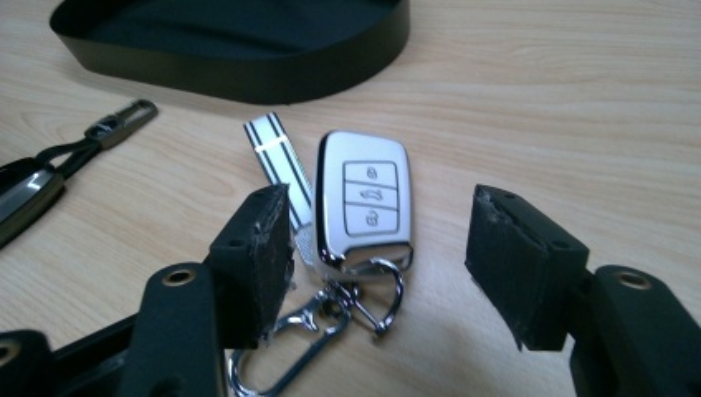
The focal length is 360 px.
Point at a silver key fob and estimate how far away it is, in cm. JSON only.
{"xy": [364, 181], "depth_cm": 13.7}
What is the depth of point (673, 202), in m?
0.14
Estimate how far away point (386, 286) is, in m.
0.13
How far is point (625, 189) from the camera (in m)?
0.14
